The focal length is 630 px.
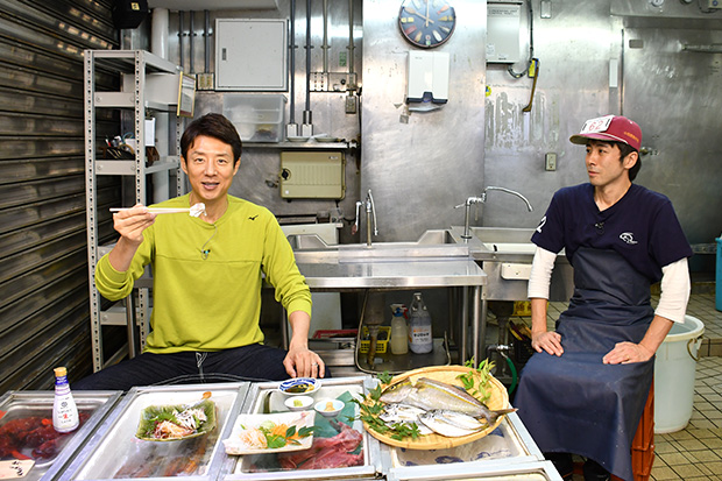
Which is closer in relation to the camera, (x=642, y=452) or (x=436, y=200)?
(x=642, y=452)

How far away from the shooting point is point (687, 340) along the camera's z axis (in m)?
3.31

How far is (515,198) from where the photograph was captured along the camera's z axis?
5.79m

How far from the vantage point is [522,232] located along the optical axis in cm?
457

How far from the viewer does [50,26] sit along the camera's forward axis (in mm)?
3627

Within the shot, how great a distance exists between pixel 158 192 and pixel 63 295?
1.21m

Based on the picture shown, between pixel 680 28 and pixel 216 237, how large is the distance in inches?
207

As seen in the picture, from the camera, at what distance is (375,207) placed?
4957 mm

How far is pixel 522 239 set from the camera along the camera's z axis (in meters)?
4.58

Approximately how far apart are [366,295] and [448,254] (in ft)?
1.78

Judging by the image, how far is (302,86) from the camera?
5.30 meters

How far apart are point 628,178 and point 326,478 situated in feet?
6.78

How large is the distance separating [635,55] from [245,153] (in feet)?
12.1

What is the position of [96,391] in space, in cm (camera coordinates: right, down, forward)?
(-84, 48, 198)

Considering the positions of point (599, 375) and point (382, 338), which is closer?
point (599, 375)

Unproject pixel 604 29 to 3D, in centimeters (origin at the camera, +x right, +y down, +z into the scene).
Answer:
(222, -191, 570)

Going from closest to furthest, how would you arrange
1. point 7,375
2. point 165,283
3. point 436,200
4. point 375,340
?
point 165,283
point 7,375
point 375,340
point 436,200

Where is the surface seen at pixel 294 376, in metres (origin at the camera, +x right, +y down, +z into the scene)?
(-0.25, 0.51, 2.36)

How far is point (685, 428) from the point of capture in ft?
11.6

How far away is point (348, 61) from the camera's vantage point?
17.3 ft

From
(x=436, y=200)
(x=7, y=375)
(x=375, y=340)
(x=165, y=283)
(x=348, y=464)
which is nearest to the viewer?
(x=348, y=464)

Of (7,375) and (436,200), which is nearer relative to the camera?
(7,375)

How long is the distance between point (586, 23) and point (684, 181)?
183cm
